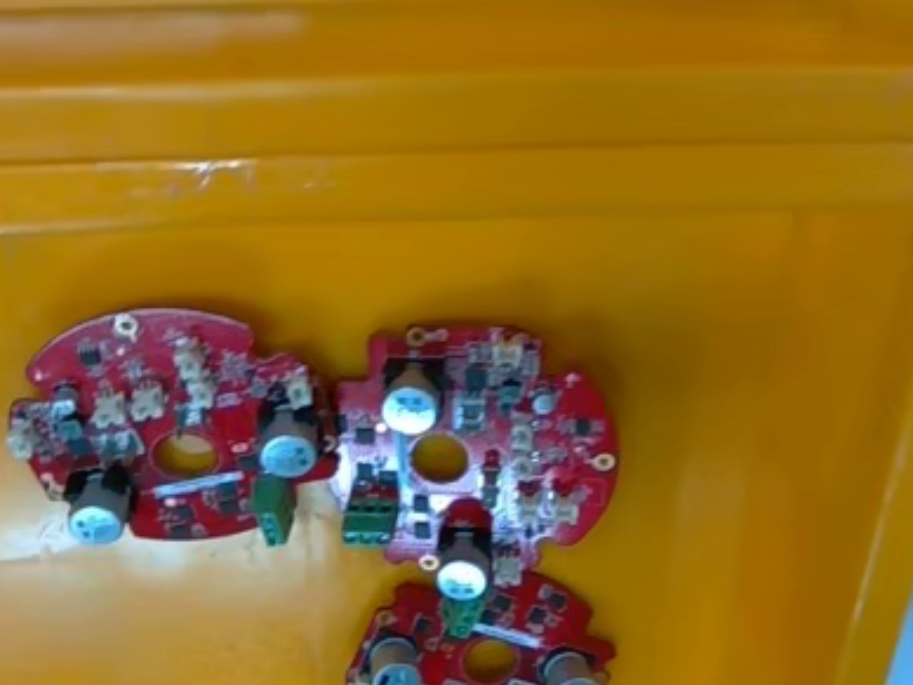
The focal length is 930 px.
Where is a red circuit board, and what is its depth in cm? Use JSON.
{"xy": [114, 389], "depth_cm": 26.2}
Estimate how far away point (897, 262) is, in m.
0.219
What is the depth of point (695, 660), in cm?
34.4
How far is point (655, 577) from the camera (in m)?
0.323
